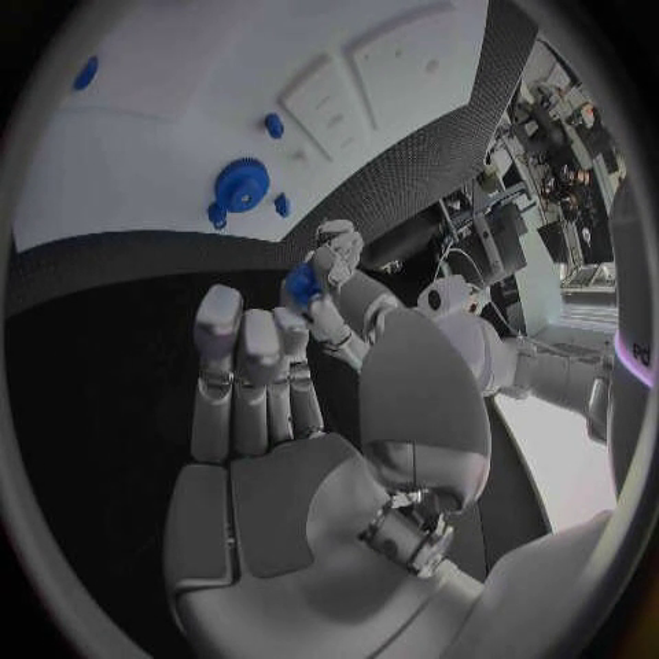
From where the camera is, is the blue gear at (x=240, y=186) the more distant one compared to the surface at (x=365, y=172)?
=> No
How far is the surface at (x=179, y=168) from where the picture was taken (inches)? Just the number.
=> 4.2
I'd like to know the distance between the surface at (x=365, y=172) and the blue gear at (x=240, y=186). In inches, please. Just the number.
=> 8.1
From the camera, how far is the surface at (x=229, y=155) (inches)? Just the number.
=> 5.1
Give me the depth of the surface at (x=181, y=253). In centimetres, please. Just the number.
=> 20.8
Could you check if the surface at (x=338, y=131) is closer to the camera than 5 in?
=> No
